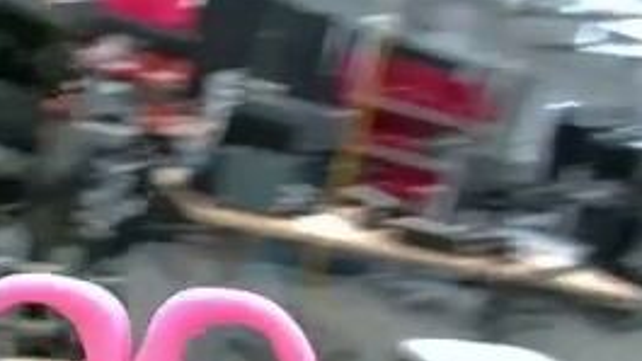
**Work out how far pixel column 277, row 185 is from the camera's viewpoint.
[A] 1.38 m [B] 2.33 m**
[B] 2.33 m

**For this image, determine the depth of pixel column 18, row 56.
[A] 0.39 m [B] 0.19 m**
[A] 0.39 m

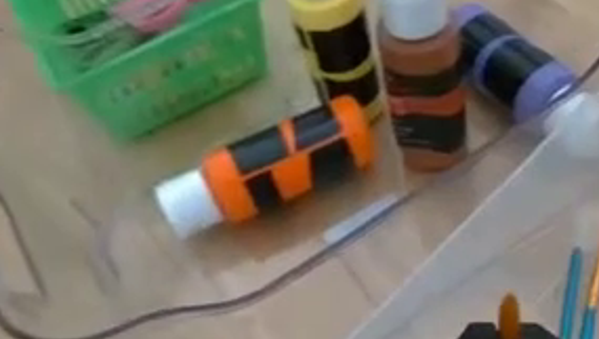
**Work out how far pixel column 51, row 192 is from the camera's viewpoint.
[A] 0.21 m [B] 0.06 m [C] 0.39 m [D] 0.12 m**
[C] 0.39 m

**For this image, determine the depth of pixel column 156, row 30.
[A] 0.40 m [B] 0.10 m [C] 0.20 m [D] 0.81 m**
[A] 0.40 m

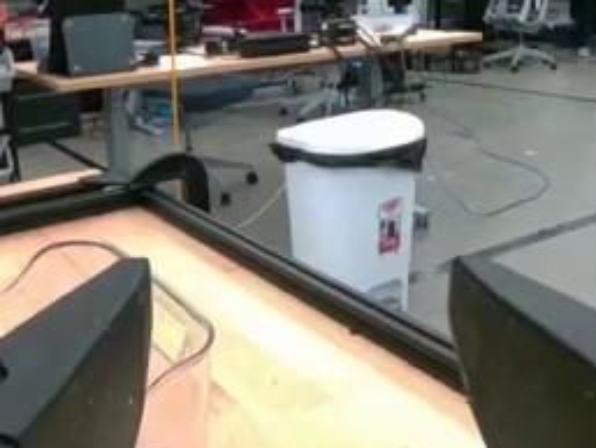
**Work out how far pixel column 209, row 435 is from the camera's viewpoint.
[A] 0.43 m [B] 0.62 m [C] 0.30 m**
[A] 0.43 m

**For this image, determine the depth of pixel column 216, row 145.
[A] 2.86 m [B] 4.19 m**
[B] 4.19 m

